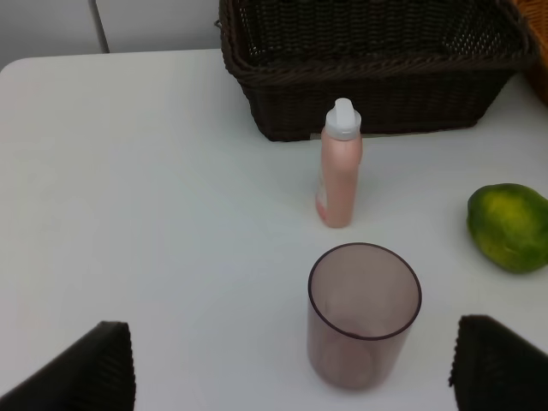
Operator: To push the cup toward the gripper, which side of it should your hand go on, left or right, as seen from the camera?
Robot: right
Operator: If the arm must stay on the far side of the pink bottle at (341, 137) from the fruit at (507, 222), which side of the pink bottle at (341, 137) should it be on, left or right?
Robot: left
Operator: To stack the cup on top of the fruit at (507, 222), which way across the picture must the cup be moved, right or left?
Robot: right
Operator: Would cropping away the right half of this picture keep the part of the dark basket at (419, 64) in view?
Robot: no
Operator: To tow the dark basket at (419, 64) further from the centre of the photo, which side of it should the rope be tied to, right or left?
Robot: right
